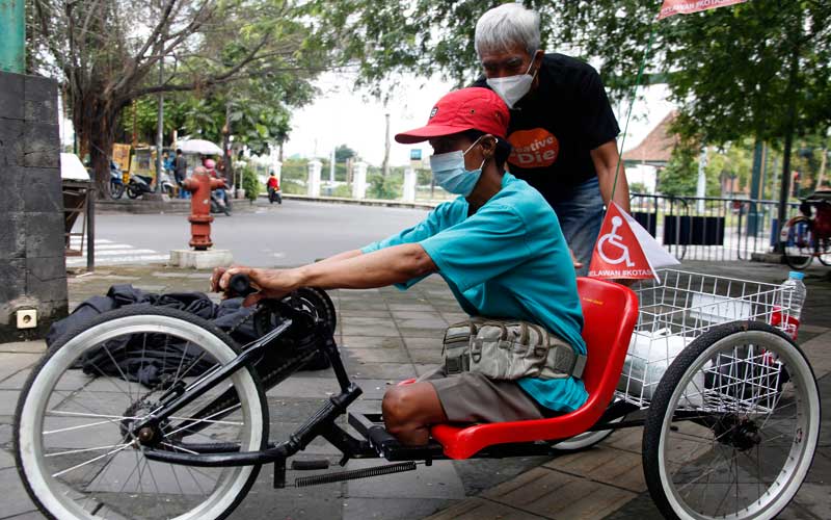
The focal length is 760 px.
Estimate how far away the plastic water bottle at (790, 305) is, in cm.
274.2
